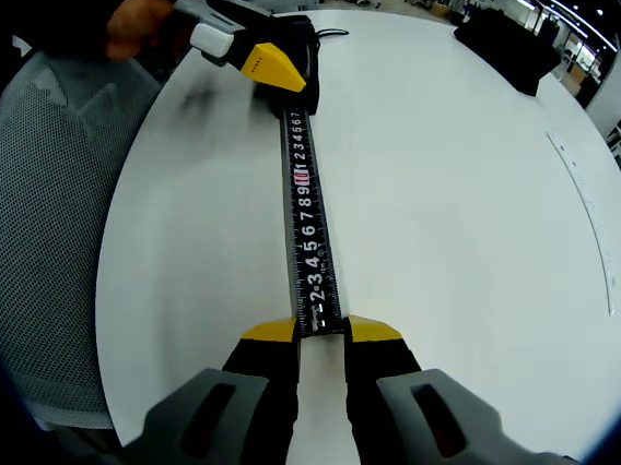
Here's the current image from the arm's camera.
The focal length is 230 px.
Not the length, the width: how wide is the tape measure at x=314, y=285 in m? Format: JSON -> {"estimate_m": 0.023}
